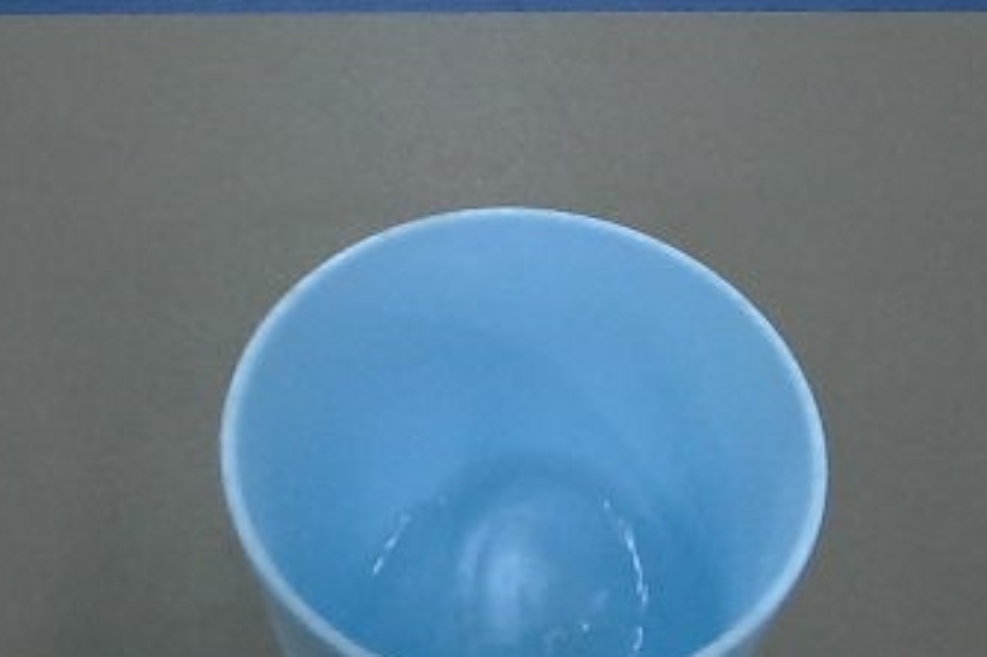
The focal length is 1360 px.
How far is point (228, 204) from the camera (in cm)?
32.2
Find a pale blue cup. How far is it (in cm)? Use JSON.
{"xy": [525, 449], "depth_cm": 24.4}
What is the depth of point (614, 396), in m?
0.227
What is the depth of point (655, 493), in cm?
23.6
